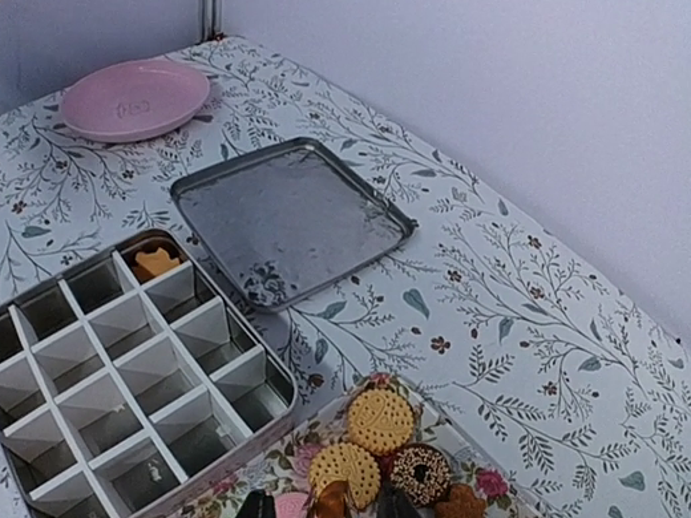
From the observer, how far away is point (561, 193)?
0.48m

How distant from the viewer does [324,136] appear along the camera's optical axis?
54.1cm

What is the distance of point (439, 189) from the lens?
1.660 ft

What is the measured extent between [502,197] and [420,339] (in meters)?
0.24

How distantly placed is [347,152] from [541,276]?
26.1 centimetres

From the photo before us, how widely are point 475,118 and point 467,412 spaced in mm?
347

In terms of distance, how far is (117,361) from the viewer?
0.832 ft

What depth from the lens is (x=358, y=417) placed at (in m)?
0.30

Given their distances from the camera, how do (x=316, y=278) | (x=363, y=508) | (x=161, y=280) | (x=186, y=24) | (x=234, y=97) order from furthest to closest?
(x=186, y=24), (x=234, y=97), (x=316, y=278), (x=161, y=280), (x=363, y=508)

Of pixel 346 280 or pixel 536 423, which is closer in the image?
pixel 536 423

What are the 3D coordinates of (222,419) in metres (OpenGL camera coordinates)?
(-0.077, -0.101, -0.267)

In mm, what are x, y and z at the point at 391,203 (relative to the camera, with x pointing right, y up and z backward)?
(47, 57, -465)

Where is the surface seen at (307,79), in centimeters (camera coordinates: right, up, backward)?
(-5.4, 26.9, -64.0)

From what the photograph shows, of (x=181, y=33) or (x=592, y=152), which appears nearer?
(x=592, y=152)

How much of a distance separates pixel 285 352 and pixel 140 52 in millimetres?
630

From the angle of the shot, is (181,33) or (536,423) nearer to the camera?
(536,423)

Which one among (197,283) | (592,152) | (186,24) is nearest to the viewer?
(197,283)

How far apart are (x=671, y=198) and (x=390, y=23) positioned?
0.39m

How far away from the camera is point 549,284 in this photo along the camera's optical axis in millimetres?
437

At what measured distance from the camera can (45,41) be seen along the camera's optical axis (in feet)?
1.74

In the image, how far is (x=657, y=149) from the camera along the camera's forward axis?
0.38m

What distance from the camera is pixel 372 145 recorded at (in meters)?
0.54

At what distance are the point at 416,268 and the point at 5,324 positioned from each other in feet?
1.15
